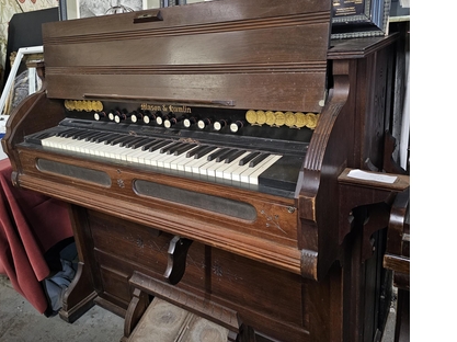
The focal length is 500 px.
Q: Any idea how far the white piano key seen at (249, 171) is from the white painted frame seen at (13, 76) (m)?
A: About 1.86 m
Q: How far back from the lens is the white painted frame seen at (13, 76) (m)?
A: About 2.63 m
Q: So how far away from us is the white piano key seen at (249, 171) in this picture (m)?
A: About 1.20 m
